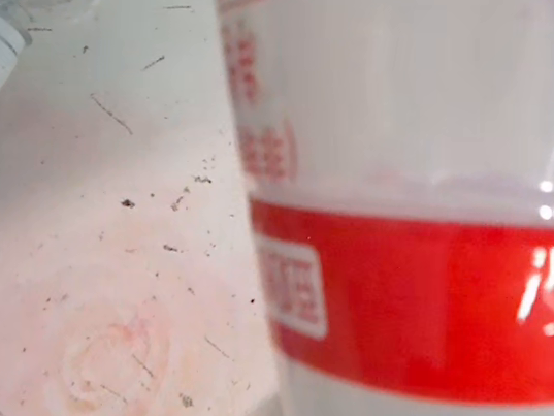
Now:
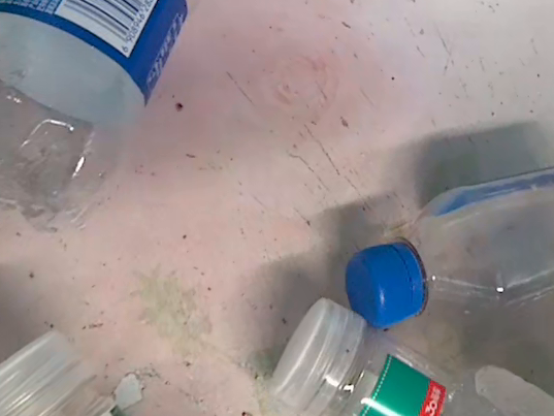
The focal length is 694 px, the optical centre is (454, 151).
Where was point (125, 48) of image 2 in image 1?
out of view
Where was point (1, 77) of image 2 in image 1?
out of view
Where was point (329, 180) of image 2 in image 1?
out of view
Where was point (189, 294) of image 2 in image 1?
out of view
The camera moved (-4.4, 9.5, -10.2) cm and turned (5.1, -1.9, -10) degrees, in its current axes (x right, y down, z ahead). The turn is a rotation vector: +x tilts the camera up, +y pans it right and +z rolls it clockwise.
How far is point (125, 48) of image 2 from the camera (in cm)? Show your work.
Same point in image 1: out of view, so can't triangulate
Depth by eye ≈ 23.2 cm
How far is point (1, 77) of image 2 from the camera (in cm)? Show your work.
Same point in image 1: out of view, so can't triangulate
Depth by eye ≈ 21.8 cm
